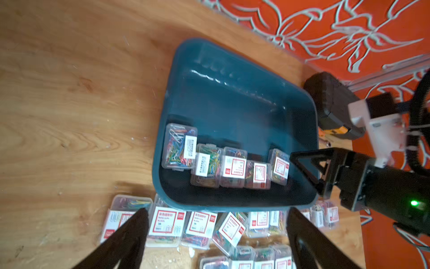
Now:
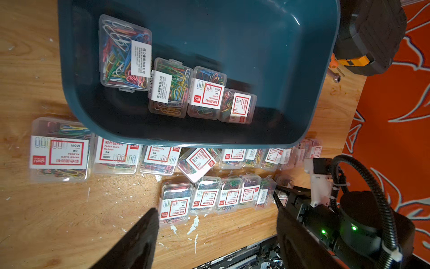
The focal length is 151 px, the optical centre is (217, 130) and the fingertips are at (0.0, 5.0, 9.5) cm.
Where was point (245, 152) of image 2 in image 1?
[269, 217]
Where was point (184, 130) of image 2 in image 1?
[218, 198]
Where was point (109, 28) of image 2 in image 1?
[171, 130]
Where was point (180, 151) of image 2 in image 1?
[215, 221]
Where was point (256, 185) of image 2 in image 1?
[288, 256]
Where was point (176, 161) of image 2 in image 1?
[211, 232]
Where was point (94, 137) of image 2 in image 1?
[151, 209]
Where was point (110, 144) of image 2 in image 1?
[163, 215]
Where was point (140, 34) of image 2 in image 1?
[189, 131]
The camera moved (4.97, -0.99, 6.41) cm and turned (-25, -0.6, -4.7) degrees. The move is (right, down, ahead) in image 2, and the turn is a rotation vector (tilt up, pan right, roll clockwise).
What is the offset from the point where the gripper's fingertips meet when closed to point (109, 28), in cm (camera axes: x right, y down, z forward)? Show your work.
Match in image 1: (171, 130)
Lens distortion: small
Without the rotation = (171, 130) rotated by (25, 0.6, 4.7) degrees = (171, 55)
Parallax in x = 171 - 109 = 62 px
Pixels from centre = 171 - 217 = -46 px
Depth = (focal length * move right - pixels from centre * move ahead) / parallax = (151 * 4.97 - (-46) * 6.41) / 62 = (750.47 - (-294.86)) / 62 = 1045.33 / 62 = 16.9 cm
Right of the camera ≈ -12.2 cm
Down from the camera ≈ -10.7 cm
From the fingertips = (right, down, depth) - fingertips = (-12.2, -10.7, 16.9) - (0.0, 5.0, 9.5) = (-12.2, -15.7, 7.4) cm
Would the fingertips close on that exact spot? no
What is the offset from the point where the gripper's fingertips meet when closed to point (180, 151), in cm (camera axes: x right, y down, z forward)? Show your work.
Match in image 1: (215, 221)
Lens distortion: small
Without the rotation = (215, 221) rotated by (25, 0.6, 4.7) degrees = (213, 146)
Parallax in x = 213 - 180 = 33 px
Pixels from centre = 213 - 217 = -4 px
Depth = (focal length * move right - pixels from centre * move ahead) / parallax = (151 * 4.97 - (-4) * 6.41) / 33 = (750.47 - (-25.64)) / 33 = 776.11 / 33 = 23.5 cm
Right of the camera = (x - centre x) * depth / focal length = (180 - 217) * 23.5 / 151 = -5.8 cm
Down from the camera = (y - centre y) * depth / focal length = (151 - 130) * 23.5 / 151 = 3.3 cm
From the fingertips = (right, down, depth) - fingertips = (-5.8, 3.3, 23.5) - (0.0, 5.0, 9.5) = (-5.8, -1.7, 14.0) cm
Would the fingertips close on that exact spot? no
